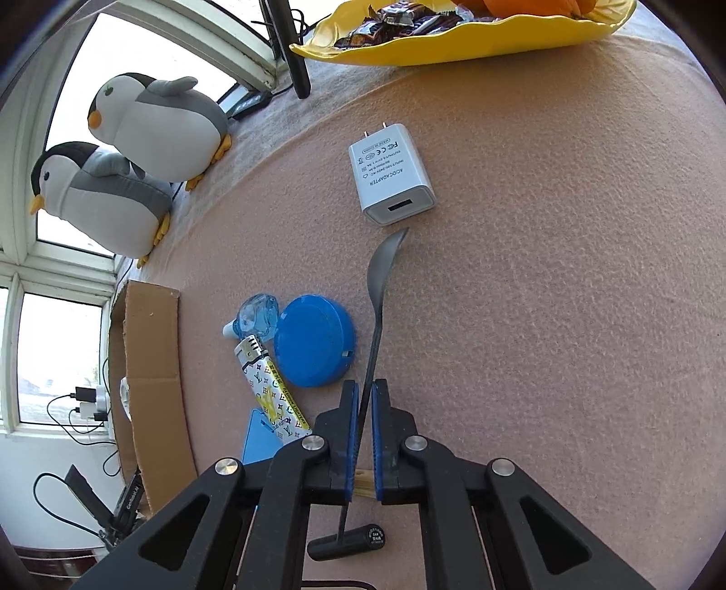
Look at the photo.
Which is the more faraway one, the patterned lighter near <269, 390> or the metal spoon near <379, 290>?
That's the patterned lighter.
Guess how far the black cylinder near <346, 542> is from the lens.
Its depth is about 115 mm.
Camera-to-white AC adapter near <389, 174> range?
The white AC adapter near <389, 174> sits about 120 mm away.
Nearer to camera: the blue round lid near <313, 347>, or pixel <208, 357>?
That would be the blue round lid near <313, 347>.
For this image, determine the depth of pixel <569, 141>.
Roughly 95 mm from the viewpoint.
